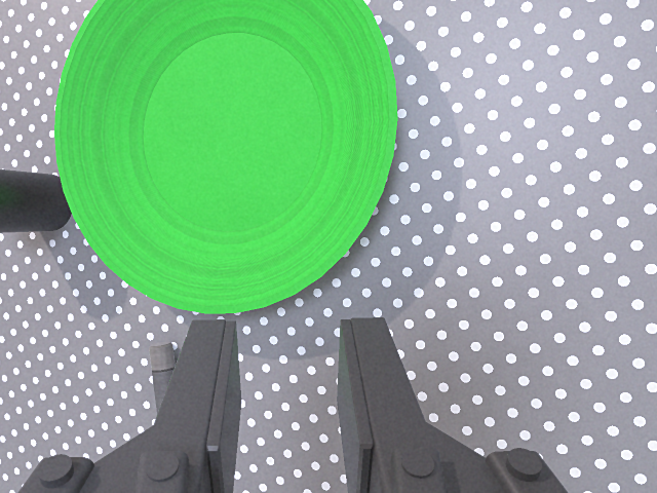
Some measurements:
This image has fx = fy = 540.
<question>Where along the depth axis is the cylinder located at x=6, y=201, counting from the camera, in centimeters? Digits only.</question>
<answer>22.4</answer>
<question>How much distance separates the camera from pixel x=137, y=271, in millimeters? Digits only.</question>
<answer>232</answer>
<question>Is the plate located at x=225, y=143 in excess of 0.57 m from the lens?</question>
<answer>no</answer>
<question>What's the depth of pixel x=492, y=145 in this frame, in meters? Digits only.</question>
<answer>0.213</answer>
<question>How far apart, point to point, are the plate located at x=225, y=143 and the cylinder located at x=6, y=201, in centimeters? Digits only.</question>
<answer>9.8</answer>
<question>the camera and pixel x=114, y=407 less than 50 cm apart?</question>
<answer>yes</answer>
